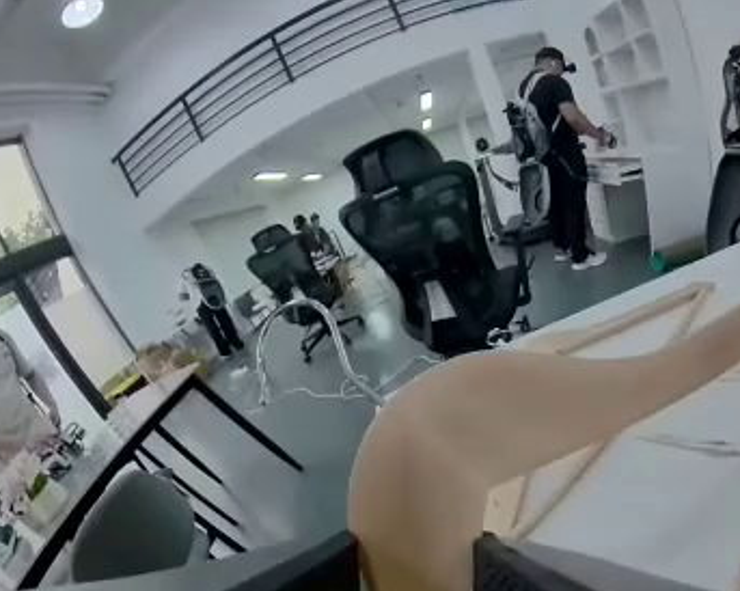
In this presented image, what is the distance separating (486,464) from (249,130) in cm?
507.5

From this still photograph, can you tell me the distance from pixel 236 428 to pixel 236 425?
0.080ft

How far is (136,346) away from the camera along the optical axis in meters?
4.279

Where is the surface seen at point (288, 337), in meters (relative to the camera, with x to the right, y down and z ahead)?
(-0.981, 0.479, 3.871)

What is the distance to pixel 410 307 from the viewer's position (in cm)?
135.9

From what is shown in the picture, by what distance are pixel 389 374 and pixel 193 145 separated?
4.481m

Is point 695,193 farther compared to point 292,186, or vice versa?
point 292,186

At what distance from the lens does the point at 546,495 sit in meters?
0.190

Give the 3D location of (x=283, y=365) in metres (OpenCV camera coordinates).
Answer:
(-0.836, 0.646, 3.062)

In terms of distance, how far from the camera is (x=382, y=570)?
0.085 m

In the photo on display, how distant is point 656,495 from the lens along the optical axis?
0.472 ft

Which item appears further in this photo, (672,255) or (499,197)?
(499,197)

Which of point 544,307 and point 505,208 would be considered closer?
point 544,307

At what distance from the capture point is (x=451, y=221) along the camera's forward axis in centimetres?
108.6

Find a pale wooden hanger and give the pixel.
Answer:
(590, 374)

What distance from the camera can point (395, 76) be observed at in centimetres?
387.7

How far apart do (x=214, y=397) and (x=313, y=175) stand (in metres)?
4.390

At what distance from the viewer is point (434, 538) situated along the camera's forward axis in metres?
0.087
